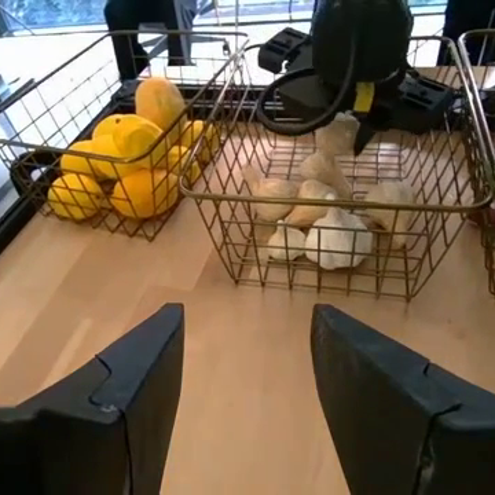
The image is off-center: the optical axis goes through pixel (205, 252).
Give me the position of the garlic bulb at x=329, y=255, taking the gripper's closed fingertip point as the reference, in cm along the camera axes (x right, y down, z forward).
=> 10.1, -1.6, 29.3
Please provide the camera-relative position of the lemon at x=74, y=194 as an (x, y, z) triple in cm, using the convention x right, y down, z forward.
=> -14.7, -6.4, 49.8
